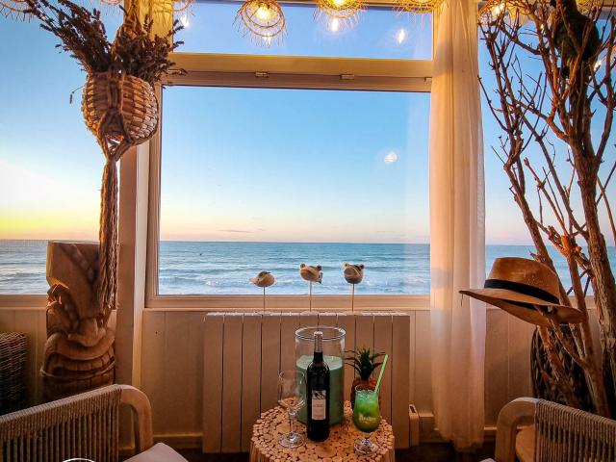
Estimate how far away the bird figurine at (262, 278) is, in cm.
175.2
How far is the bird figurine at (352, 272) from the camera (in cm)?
173.2
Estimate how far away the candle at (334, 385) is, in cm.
119.9
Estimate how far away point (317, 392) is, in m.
1.09
